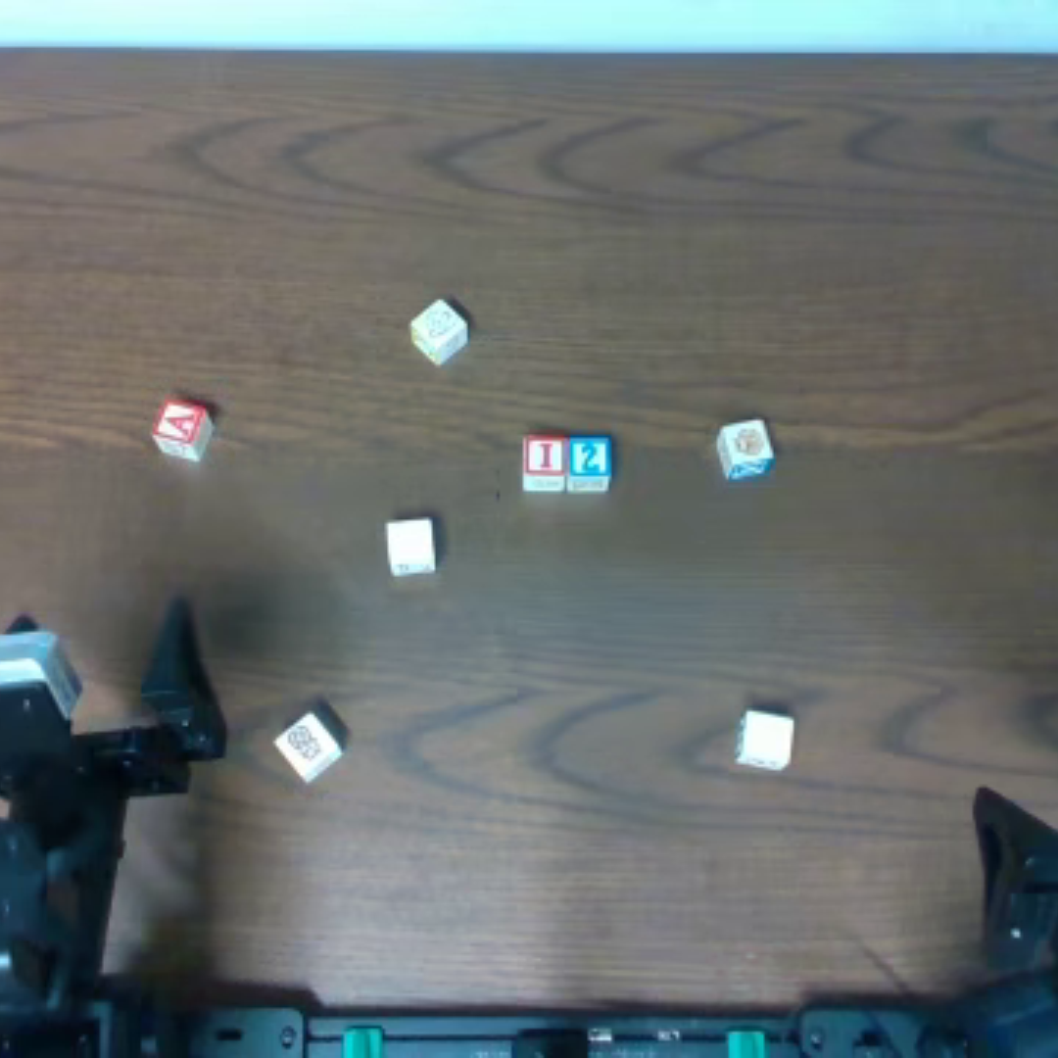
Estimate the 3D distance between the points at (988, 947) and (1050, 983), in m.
0.03
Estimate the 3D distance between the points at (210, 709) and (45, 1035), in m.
0.18
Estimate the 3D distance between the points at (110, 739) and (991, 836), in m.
0.43
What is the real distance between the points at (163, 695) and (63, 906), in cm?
11.8
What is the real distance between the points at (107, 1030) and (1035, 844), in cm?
41.8
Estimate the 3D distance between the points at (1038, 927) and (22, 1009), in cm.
44.5
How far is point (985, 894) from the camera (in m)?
0.58
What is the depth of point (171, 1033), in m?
0.73
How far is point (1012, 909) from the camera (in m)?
0.54
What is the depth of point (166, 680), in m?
0.69
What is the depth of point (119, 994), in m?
0.70
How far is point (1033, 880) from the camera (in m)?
0.53
